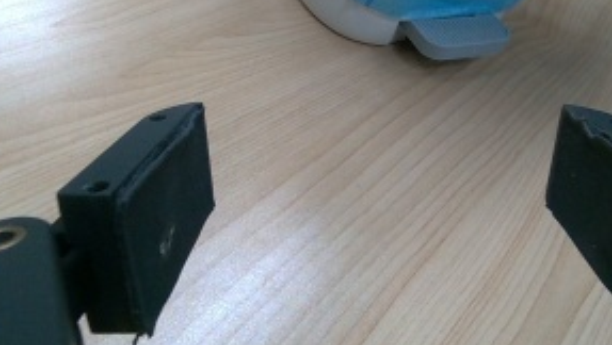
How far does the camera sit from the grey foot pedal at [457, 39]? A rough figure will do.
27 centimetres or so.
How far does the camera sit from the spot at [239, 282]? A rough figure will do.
20 centimetres or so.
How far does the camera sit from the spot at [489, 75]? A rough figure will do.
30 centimetres or so.
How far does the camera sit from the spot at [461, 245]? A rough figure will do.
22 centimetres or so.
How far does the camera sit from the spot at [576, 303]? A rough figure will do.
21 centimetres or so.
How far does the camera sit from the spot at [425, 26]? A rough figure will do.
27 centimetres or so.
